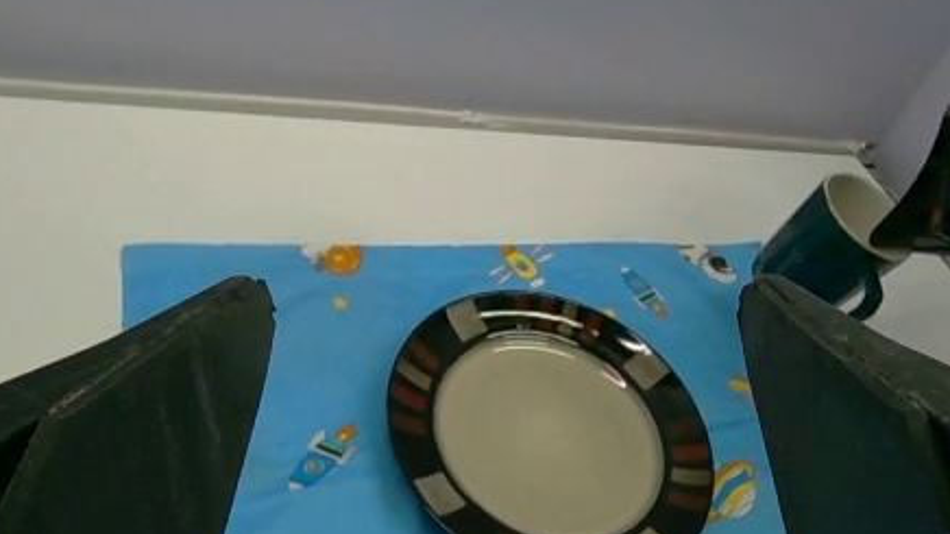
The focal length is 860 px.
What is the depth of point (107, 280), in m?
0.538
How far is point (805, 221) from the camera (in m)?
0.672
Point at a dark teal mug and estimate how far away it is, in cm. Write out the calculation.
Pixel: (822, 251)
Edges: (791, 217), (890, 269)
Apparent span = sqrt((890 - 791)^2 + (269 - 217)^2) = 112 px
Physical span ≈ 8.3 cm
Distance from the camera = focal length * physical span / apparent span = 860 * 8.3 / 112 = 63.7 cm
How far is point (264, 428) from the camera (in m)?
0.500
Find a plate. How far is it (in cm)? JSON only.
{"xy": [545, 432], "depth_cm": 55.7}
